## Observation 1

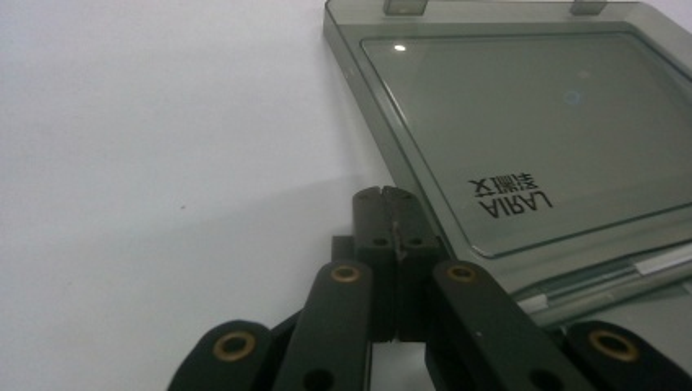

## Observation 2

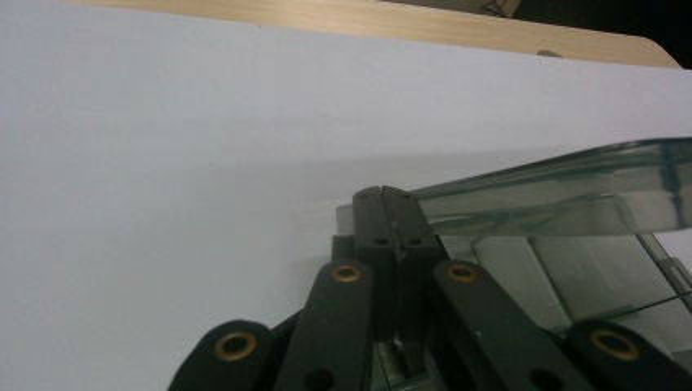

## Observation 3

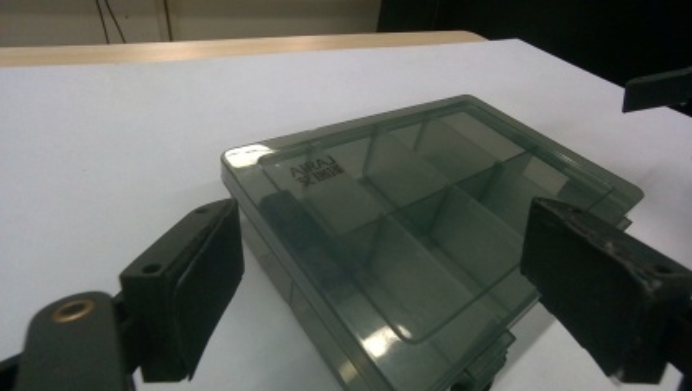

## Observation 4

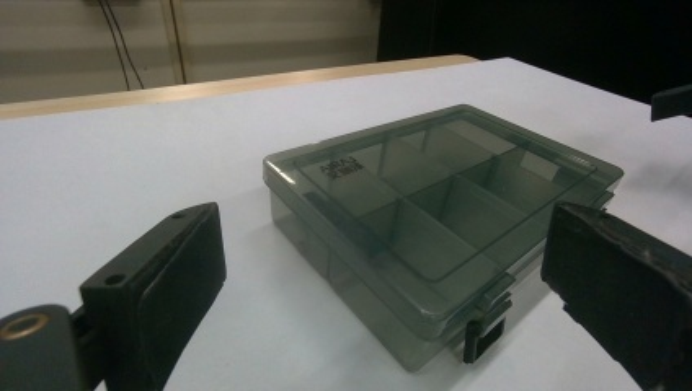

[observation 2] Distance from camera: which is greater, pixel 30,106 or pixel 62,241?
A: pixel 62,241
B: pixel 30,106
B
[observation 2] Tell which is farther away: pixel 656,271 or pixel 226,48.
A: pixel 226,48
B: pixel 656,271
A
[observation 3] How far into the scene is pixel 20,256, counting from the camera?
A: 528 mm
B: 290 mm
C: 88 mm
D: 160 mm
D
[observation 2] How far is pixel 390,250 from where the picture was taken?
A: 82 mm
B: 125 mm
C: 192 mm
A
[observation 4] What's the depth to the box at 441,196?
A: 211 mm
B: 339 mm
A
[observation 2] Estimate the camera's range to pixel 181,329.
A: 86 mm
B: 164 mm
B
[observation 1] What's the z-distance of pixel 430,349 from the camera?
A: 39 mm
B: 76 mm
B
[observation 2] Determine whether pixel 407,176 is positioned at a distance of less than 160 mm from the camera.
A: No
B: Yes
A
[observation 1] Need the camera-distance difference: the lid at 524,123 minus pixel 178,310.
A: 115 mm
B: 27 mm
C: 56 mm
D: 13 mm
C
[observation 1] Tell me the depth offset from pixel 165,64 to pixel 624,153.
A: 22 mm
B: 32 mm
B
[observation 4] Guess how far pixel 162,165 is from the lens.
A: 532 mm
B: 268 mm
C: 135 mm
B
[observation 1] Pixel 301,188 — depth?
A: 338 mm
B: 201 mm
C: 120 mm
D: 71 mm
C
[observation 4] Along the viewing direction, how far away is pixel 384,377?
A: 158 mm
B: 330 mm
A
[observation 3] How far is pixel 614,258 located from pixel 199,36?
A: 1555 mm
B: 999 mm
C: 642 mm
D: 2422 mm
A
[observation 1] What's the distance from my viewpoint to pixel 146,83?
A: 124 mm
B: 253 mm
A
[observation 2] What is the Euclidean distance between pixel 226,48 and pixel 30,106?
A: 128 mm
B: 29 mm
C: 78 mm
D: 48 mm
A
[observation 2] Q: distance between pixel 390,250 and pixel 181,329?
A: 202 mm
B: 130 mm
B
